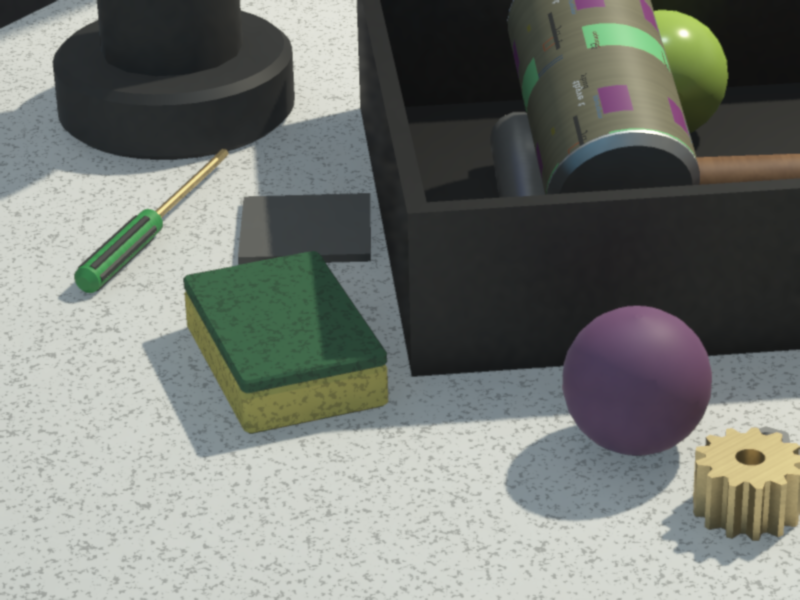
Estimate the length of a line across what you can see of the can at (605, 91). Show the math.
Real size ≈ 6.5 cm
Edges: (526, 110), (672, 77)
Apparent size = √((672 - 526)² + (110 - 77)²) = 150 px
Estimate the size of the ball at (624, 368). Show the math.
Real size ≈ 5.6 cm
Edges: (584, 328), (689, 433)
Apparent size = √((689 - 584)² + (433 - 328)²) = 148 px
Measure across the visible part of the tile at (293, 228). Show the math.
Real size ≈ 5.9 cm
Edges: (240, 230), (370, 227)
Apparent size = √((370 - 240)² + (230 - 227)²) = 130 px
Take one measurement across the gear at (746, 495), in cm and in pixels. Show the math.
Real size ≈ 3.9 cm
Edges: (746, 432), (746, 534)
Apparent size = 534 - 432 = 102 px
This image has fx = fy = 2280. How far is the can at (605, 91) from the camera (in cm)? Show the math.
Depth = focal length × real size / apparent size = 2280 × 6.5 / 150 = 98.8 cm
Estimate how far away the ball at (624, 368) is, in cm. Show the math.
Depth = focal length × real size / apparent size = 2280 × 5.6 / 148 = 86.3 cm
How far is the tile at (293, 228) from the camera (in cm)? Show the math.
Depth = focal length × real size / apparent size = 2280 × 5.9 / 130 = 103.5 cm
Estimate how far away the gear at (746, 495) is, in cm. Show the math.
Depth = focal length × real size / apparent size = 2280 × 3.9 / 102 = 87.2 cm
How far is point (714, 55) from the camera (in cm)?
107.8
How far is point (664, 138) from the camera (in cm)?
95.1
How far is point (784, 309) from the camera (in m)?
0.930
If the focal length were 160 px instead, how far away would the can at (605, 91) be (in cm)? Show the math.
Depth = focal length × real size / apparent size = 160 × 6.5 / 150 = 6.9 cm
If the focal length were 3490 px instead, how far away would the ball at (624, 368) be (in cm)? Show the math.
Depth = focal length × real size / apparent size = 3490 × 5.6 / 148 = 132.1 cm
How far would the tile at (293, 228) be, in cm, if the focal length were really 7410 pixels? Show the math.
Depth = focal length × real size / apparent size = 7410 × 5.9 / 130 = 336.3 cm
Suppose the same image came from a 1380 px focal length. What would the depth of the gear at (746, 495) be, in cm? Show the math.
Depth = focal length × real size / apparent size = 1380 × 3.9 / 102 = 52.8 cm
